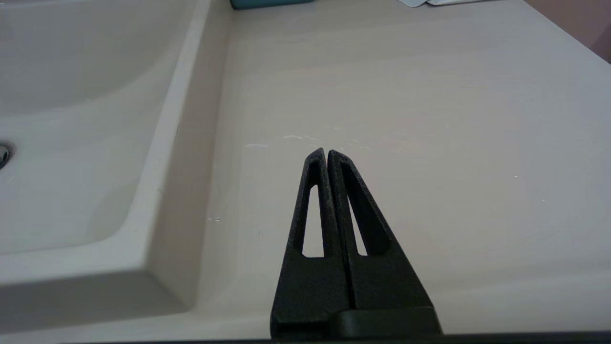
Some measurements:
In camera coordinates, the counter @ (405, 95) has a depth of 0.291 meters.
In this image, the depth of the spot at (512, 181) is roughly 0.226 meters.
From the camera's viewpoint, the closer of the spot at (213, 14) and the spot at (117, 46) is the spot at (213, 14).
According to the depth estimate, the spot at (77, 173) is 0.309 meters from the camera.
